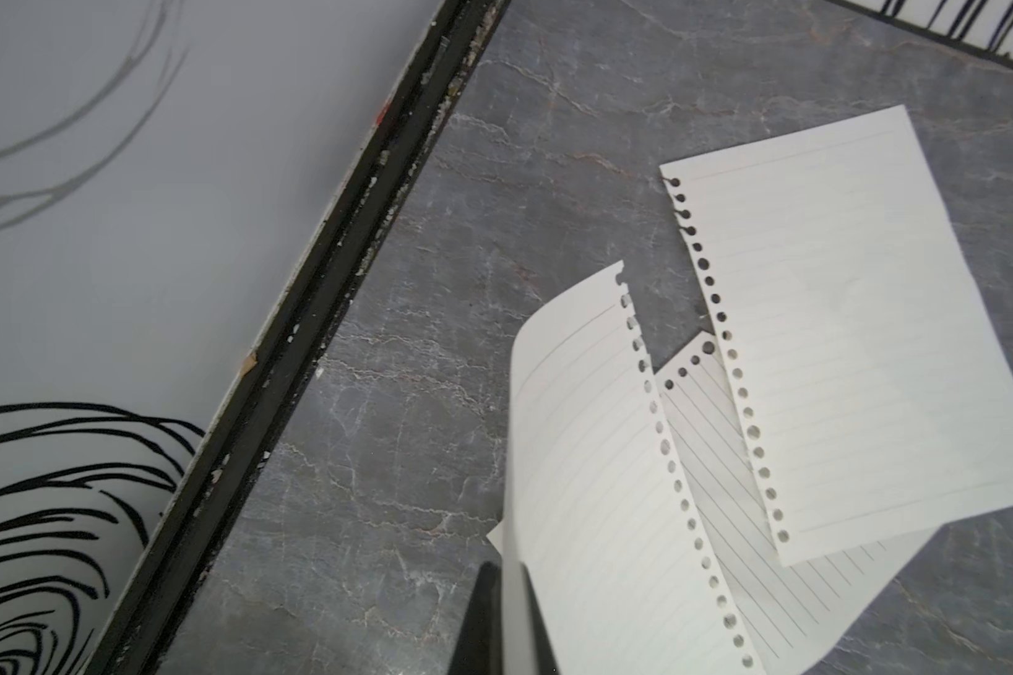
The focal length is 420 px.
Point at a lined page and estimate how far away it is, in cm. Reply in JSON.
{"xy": [889, 434], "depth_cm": 21.1}
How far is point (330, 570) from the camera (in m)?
0.215
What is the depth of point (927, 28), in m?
0.270
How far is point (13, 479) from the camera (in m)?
0.180
